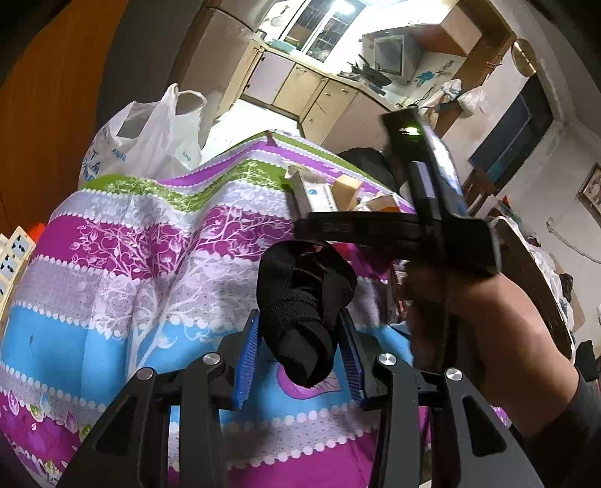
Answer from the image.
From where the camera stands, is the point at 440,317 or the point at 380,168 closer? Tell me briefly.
the point at 440,317
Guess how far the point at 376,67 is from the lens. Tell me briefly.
That's 156.7 cm.
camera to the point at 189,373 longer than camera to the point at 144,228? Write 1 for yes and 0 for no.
0
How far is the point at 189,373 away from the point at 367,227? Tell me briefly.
11.4 cm or so.
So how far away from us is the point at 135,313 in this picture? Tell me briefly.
I'd estimate 13.6 cm.
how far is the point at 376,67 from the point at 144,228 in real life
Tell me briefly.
Approximately 240.3 cm.
